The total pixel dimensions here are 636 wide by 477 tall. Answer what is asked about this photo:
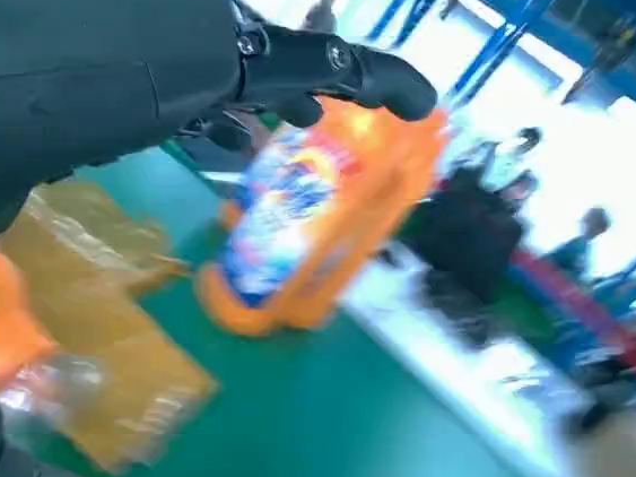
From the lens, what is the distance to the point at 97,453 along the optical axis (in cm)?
24.8

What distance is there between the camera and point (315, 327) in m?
0.55

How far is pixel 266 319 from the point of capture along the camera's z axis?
44.5 cm

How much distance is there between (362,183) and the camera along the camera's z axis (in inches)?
15.94
